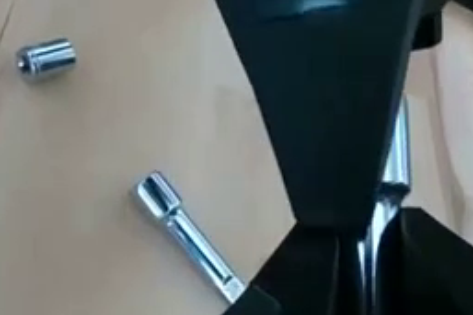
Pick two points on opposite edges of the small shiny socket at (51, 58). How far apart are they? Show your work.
Physical size ≈ 2.4 cm
Edges: (17, 67), (74, 53)
Size in pixels = √((74 - 17)² + (67 - 53)²) = 59 px
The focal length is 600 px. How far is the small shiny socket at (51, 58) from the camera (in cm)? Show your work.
Distance = focal length × physical size / size in pixels = 600 × 2.4 / 59 = 24.4 cm
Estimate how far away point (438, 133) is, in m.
0.41
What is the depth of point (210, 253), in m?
0.26
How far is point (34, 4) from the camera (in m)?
0.28
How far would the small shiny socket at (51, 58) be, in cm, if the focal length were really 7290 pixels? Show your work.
Distance = focal length × physical size / size in pixels = 7290 × 2.4 / 59 = 296.5 cm
